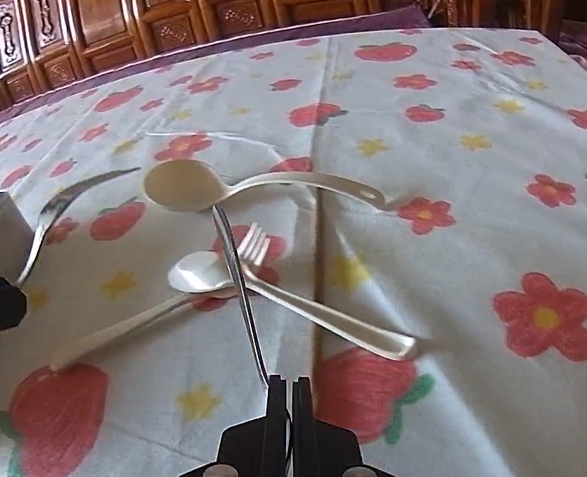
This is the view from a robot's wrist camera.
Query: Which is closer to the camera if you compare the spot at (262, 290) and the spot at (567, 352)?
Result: the spot at (567, 352)
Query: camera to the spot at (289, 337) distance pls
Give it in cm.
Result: roughly 20.8 cm
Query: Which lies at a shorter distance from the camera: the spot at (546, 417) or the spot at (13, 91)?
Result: the spot at (546, 417)
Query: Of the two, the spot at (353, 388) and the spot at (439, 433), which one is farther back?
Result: the spot at (353, 388)
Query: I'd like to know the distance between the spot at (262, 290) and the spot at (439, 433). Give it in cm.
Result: roughly 11.6 cm
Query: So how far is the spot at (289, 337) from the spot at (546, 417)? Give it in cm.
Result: roughly 12.7 cm
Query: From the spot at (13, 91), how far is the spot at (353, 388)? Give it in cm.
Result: roughly 178.8 cm
